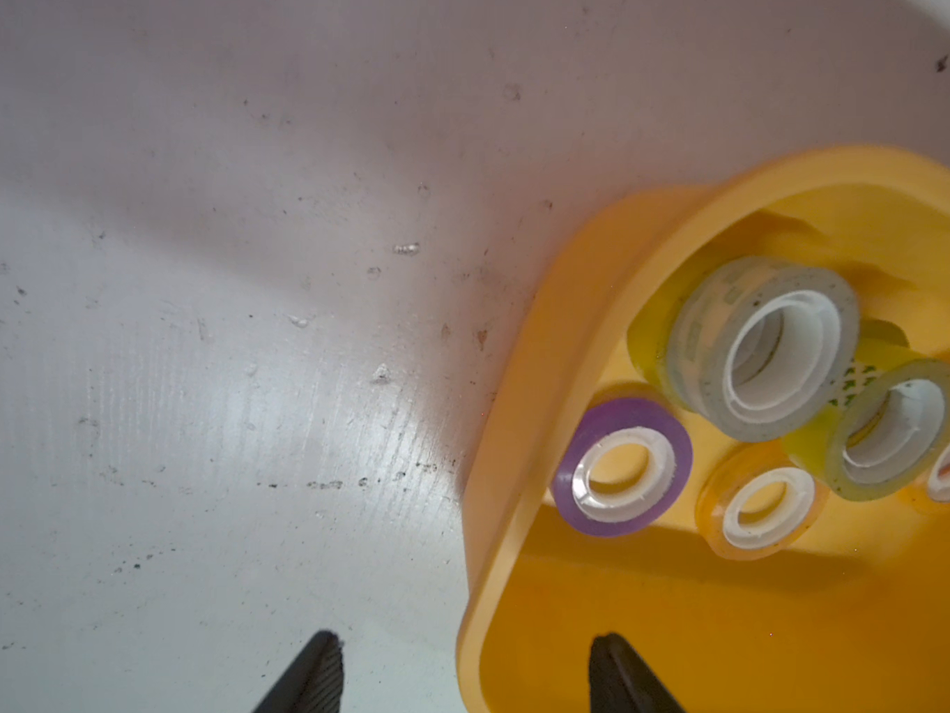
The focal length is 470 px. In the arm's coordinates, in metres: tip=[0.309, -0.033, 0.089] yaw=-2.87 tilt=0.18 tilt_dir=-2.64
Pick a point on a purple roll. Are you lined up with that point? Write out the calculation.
Purple roll: pixel (631, 421)
Spot straight below the gripper: (421, 452)
Gap right in the image: about 0.073 m
Gap up in the image: about 0.010 m
Image right, in the arm's axes = (cos(yaw), sin(yaw)) = (cos(-2.87), sin(-2.87)) = (-0.963, -0.268)
Image up, in the arm's axes = (-sin(yaw), cos(yaw)) = (0.268, -0.963)
Move = gap right * image right + gap up * image up = 0.073 * (-0.963, -0.268) + 0.010 * (0.268, -0.963) = (-0.068, -0.029) m
Goal = tip + move = (0.309, -0.033) + (-0.068, -0.029) = (0.241, -0.062) m
Distance to move = sqrt((-0.068)^2 + (-0.029)^2) = 0.074 m
Lined up (within 0.02 m)? 0.074 >= 0.02, so no
